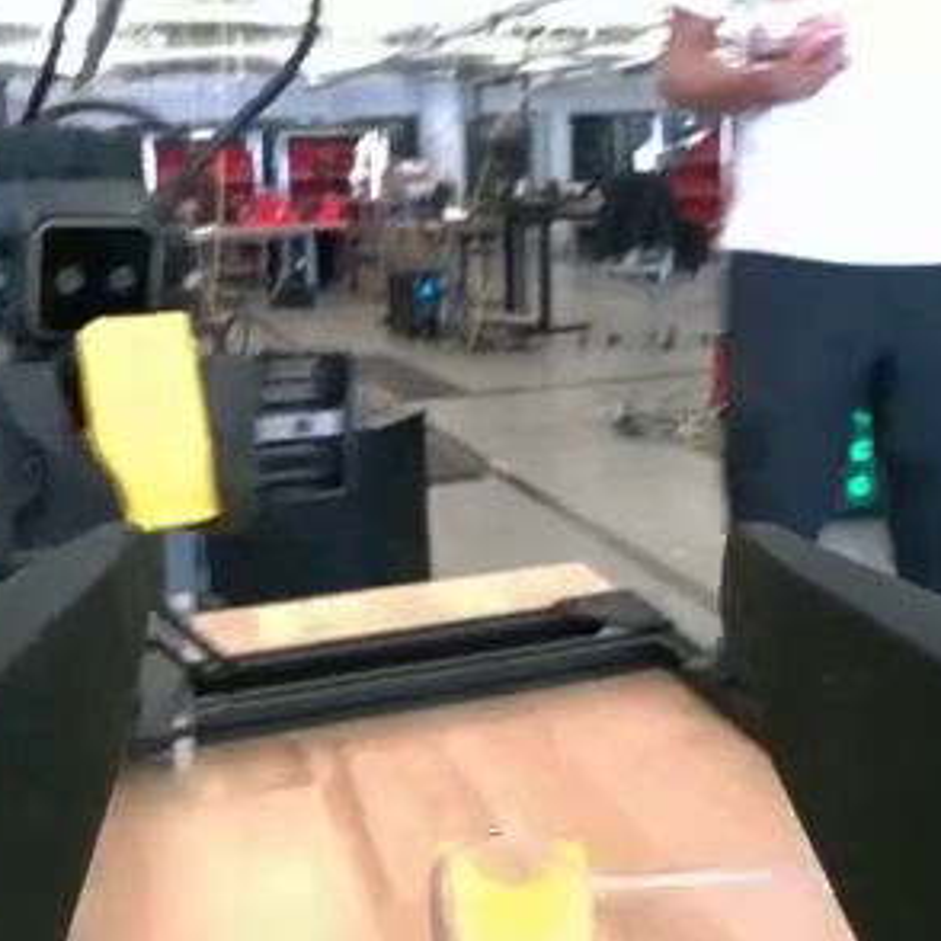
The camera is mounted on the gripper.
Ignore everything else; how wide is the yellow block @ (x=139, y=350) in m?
0.033
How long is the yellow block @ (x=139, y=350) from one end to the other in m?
0.062
